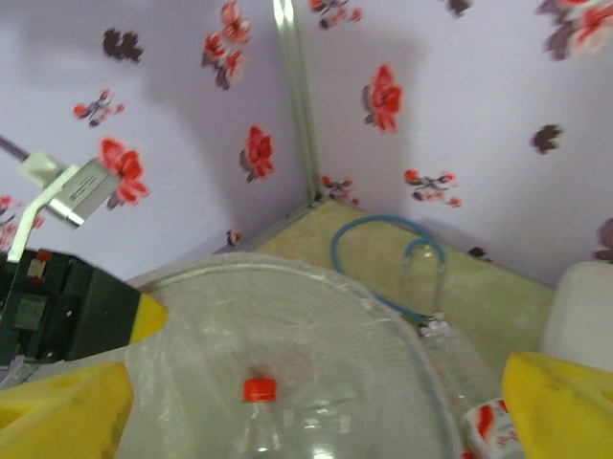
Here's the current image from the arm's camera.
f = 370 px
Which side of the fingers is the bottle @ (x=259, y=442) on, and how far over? left by 4.6 cm
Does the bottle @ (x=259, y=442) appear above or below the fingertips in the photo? below
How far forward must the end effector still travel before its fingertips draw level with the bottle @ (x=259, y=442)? 14.7 cm
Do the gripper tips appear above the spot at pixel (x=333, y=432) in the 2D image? yes
